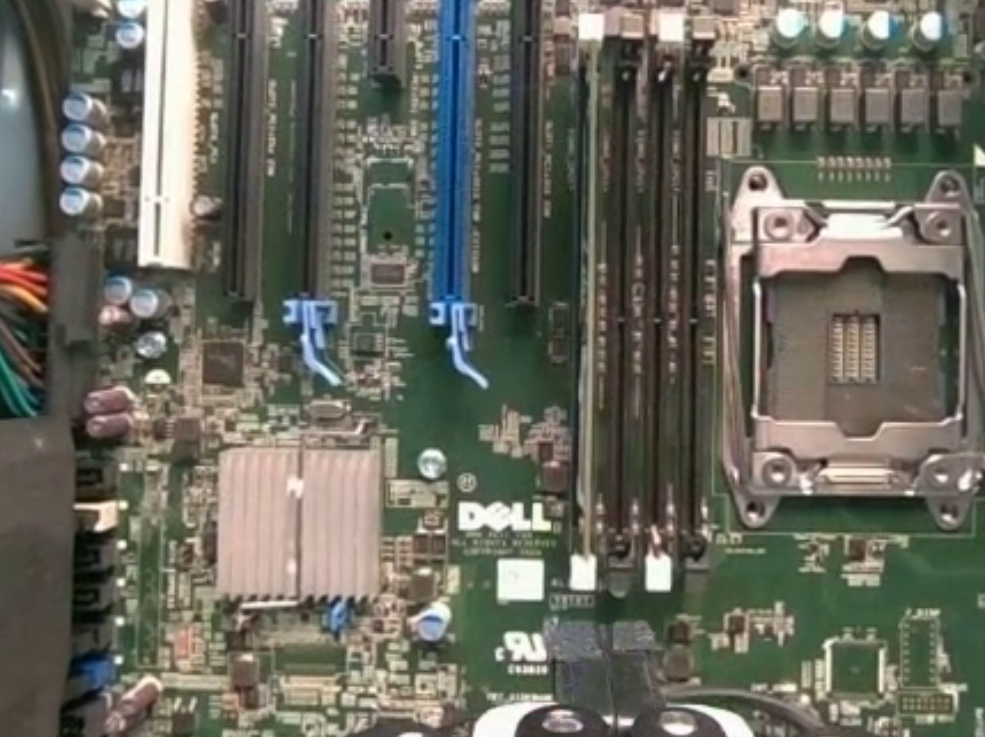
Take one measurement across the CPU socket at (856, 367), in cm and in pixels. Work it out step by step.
Real span ≈ 8.4 cm
Endpoints: (855, 495), (858, 202)
Apparent span = √((858 - 855)² + (495 - 202)²) = 293 px
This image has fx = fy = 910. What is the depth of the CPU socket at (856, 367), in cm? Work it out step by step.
Distance = focal length × real span / apparent span = 910 × 8.4 / 293 = 26.1 cm
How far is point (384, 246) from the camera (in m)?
0.264
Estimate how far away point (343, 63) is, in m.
0.266
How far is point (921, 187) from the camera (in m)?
0.263
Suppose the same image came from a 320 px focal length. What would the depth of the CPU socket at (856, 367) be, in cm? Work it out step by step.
Distance = focal length × real span / apparent span = 320 × 8.4 / 293 = 9.2 cm
